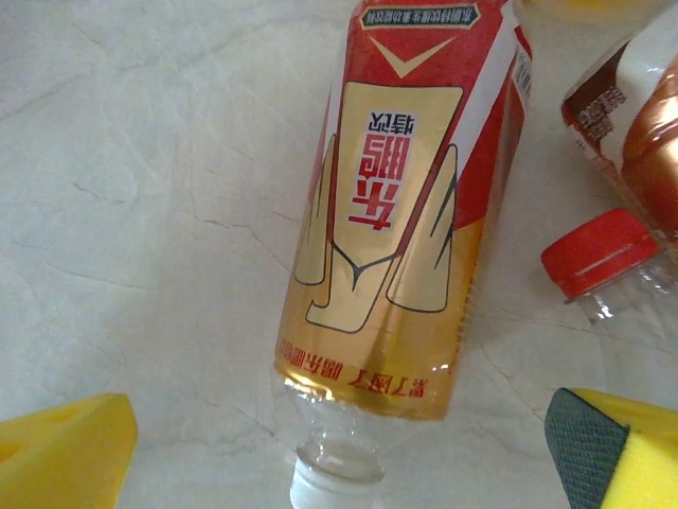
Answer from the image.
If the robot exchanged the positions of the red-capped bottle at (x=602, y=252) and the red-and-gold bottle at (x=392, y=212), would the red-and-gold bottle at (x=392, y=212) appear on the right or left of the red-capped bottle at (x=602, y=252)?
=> right
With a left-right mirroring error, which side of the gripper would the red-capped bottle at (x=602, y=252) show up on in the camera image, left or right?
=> left
